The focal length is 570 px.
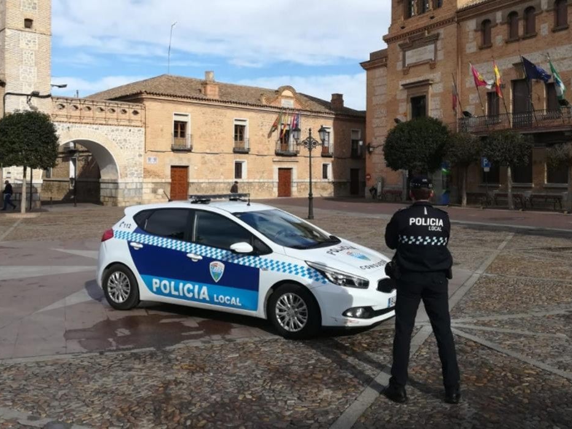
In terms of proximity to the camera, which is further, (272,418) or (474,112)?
(474,112)

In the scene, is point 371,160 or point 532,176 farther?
point 371,160

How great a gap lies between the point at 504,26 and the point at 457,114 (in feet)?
16.4

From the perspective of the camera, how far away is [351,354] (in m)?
5.36

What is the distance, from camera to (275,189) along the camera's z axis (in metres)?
42.0

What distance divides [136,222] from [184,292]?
4.09 ft

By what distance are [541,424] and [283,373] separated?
1.96 m

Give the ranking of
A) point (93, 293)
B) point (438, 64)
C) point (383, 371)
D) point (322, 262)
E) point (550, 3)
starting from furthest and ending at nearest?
1. point (438, 64)
2. point (550, 3)
3. point (93, 293)
4. point (322, 262)
5. point (383, 371)

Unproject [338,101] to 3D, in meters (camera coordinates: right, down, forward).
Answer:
(4.38, -9.37, 47.71)

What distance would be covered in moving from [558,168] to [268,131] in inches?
802

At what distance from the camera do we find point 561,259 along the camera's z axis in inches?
472

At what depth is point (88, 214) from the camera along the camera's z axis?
2574cm

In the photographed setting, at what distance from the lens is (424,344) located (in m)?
5.69

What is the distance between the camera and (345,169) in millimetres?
46414

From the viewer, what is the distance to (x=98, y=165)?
3588cm

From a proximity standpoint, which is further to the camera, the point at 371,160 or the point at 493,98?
the point at 371,160

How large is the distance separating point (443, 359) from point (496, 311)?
10.8ft

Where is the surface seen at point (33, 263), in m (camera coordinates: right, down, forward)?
(-4.94, 0.96, 11.04)

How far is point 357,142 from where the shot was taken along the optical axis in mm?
47132

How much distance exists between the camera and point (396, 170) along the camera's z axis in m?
34.5

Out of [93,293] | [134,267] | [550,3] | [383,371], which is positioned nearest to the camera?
[383,371]

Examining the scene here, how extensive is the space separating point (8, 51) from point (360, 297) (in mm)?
28097

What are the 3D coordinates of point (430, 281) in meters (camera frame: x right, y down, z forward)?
(1.06, 0.49, 4.21)
